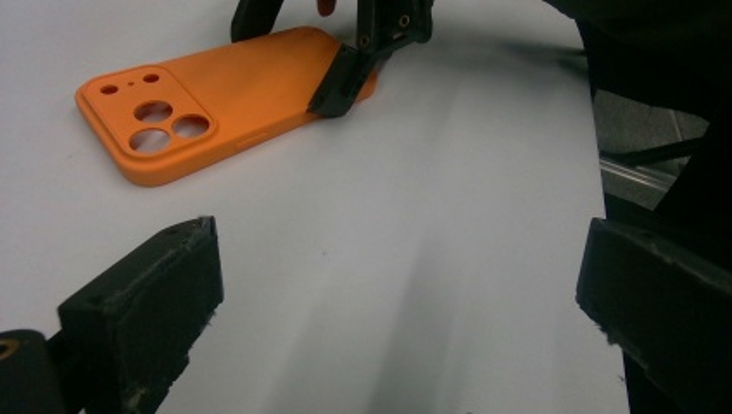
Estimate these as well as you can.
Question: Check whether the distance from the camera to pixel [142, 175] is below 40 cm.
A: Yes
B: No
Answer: A

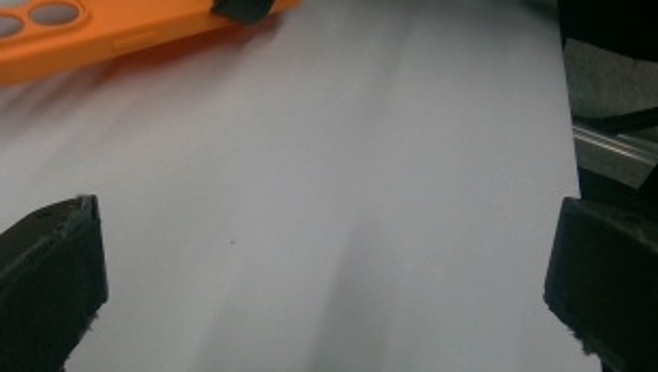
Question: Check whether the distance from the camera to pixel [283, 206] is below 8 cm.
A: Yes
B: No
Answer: B

